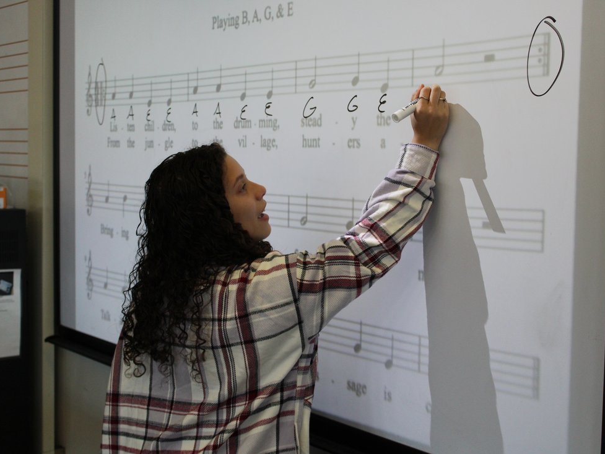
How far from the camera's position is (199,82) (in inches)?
63.2

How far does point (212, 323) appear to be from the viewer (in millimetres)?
1063

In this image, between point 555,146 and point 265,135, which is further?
point 265,135

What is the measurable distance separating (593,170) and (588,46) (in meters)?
0.19

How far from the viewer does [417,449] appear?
1185 mm

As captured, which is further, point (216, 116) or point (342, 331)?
point (216, 116)

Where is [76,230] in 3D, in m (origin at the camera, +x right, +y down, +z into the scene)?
(-0.77, 0.01, 2.07)

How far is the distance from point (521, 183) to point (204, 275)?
0.57 m

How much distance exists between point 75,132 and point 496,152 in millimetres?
1505

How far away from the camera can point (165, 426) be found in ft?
3.73

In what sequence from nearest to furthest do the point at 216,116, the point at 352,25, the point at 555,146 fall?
the point at 555,146
the point at 352,25
the point at 216,116

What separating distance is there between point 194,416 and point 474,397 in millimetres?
506

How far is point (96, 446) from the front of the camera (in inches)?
80.8

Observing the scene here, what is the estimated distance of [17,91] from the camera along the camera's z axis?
2.25 metres

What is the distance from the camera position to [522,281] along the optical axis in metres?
1.03

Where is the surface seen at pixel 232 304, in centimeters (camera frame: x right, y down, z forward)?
(-12, 13, 104)

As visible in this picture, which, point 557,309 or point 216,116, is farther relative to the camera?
point 216,116

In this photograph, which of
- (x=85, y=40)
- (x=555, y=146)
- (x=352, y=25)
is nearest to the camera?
(x=555, y=146)

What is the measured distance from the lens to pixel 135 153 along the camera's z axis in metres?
1.81

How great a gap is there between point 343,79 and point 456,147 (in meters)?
0.30

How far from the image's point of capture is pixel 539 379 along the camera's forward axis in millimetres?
1023

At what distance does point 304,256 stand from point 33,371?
5.27ft

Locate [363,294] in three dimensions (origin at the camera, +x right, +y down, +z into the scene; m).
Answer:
(0.13, 0.14, 1.28)
